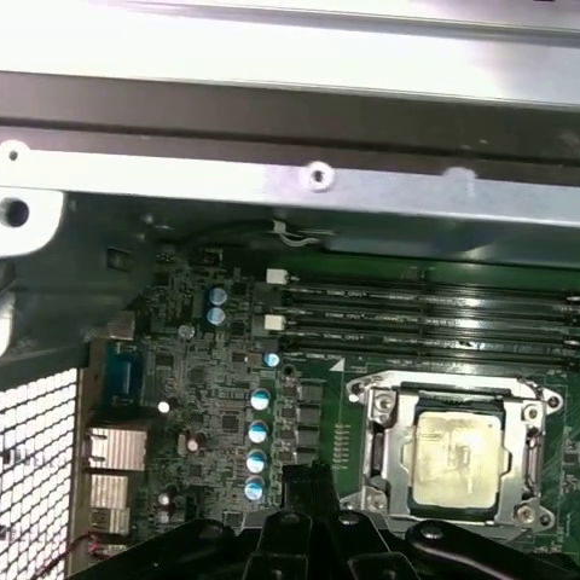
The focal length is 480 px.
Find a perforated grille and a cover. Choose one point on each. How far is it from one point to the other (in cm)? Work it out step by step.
Perforated grille: pixel (10, 483), depth ~ 14.4 cm
Cover: pixel (520, 446), depth ~ 21.9 cm
Offset across the image ~ 19.3 cm
Depth offset = 21.9 - 14.4 = 7.5 cm
Straight-line distance = sqrt(offset across the image**2 + depth offset**2) = sqrt(19.3**2 + 7.5**2) = 20.7 cm
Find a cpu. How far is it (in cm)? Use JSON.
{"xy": [453, 457], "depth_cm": 21.7}
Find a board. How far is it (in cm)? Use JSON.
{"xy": [196, 399], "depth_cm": 22.5}
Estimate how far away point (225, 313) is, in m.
0.224
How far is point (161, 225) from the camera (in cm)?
16.7
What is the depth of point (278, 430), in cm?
22.5
